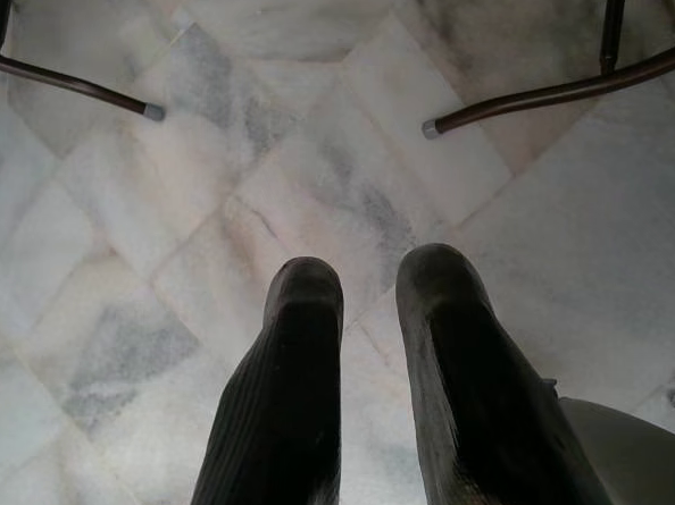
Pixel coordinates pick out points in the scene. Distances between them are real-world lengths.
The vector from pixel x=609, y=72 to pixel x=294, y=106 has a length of 0.410 meters.
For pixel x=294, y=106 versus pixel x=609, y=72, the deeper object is pixel x=294, y=106.
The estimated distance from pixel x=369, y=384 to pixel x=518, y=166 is 0.359 meters.
